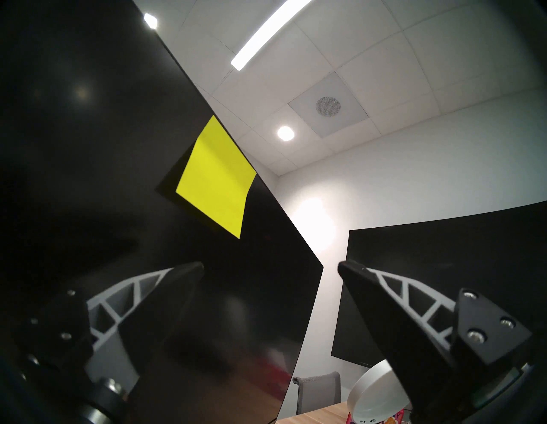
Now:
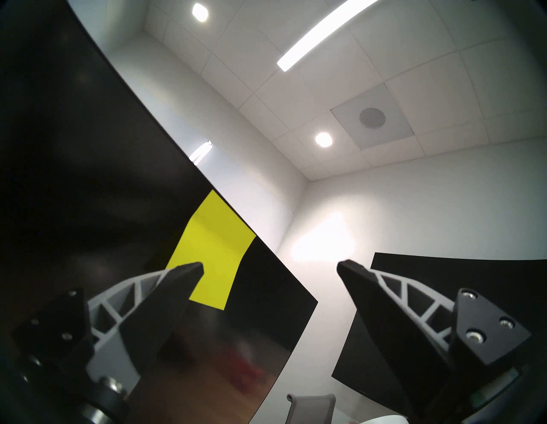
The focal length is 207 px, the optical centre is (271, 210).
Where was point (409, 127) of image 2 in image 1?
[364, 110]
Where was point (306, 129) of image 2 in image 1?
[267, 125]
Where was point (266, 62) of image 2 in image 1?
[220, 64]
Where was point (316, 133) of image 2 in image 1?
[278, 128]
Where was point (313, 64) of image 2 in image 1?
[265, 60]
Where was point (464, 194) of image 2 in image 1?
[424, 163]
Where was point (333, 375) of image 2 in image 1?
[333, 354]
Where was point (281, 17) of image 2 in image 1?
[230, 18]
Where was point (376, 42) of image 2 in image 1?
[323, 32]
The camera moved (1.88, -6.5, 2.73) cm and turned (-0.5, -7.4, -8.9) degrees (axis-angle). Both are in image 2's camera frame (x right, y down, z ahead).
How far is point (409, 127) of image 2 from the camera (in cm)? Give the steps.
Same point in image 1: (364, 110)
Lens distortion: too large to triangulate
Estimated depth ≈ 173.2 cm
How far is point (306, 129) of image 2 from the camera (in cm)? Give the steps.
Same point in image 1: (267, 125)
Lens distortion: small
With the camera's turn undone = (267, 125) rotated by (0.5, 7.4, 8.9) degrees = (307, 125)
Disparity in y = 125 - 129 = -4 px, too small to triangulate
Estimated depth ≈ 239.8 cm
